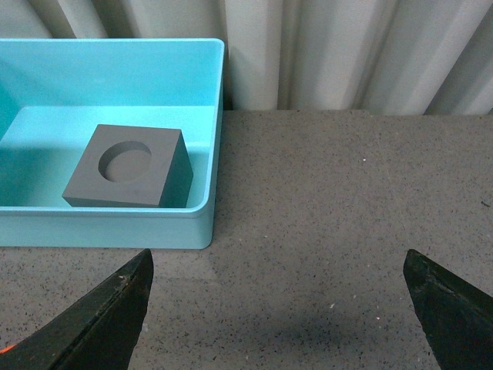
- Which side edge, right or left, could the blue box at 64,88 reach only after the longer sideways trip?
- Right
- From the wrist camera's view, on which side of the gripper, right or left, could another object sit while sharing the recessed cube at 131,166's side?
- Left
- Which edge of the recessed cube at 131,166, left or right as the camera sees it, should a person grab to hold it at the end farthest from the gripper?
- Left
